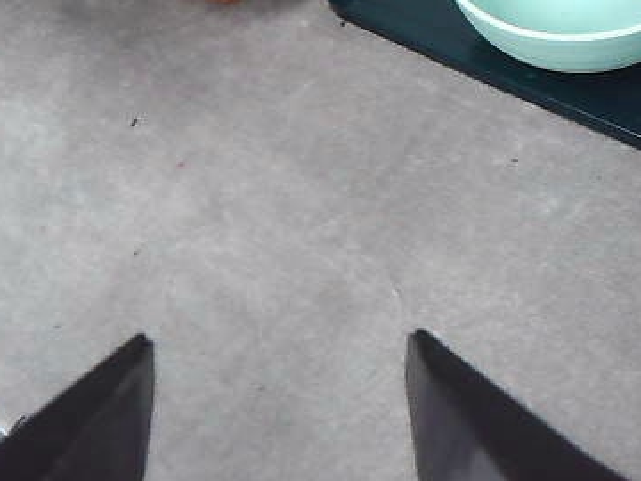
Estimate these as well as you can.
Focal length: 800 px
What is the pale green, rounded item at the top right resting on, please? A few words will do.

On a dark tray

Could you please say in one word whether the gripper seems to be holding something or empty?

Empty

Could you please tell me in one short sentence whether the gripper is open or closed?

The gripper is open.

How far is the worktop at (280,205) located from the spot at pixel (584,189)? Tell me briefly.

Around 132 mm.

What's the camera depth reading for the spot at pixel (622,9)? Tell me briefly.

The depth is 357 mm.

